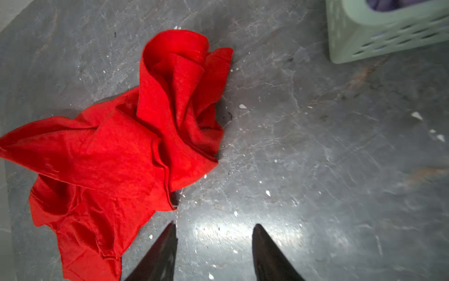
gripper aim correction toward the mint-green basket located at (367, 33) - right by 4.0 in, then up by 3.9 in
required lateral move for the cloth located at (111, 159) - left
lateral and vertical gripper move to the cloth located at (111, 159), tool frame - left by 6.5 in, then down by 2.1 in
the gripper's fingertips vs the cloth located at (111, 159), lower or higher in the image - lower
